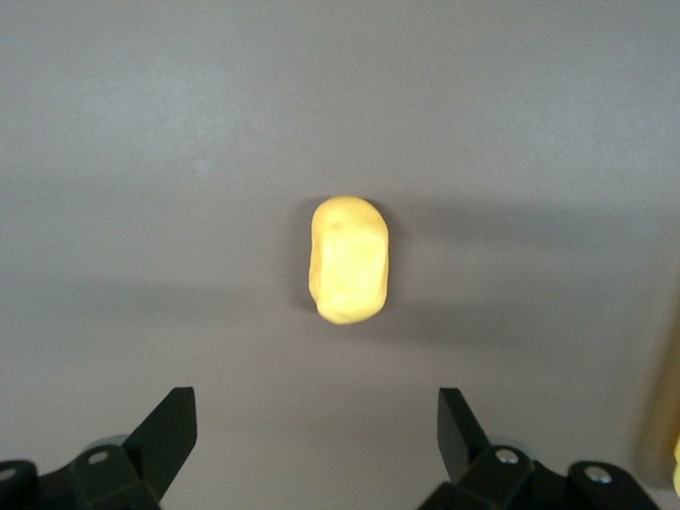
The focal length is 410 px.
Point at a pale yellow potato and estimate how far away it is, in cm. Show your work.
Position in the image: (351, 239)
Opposite edges: (349, 197), (349, 323)
Apparent size = 323 - 197 = 126 px
True size ≈ 8.6 cm
Distance = focal length * true size / apparent size = 410 * 8.6 / 126 = 28.0 cm
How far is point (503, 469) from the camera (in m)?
0.099
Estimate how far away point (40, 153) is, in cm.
30.8
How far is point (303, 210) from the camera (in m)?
0.312
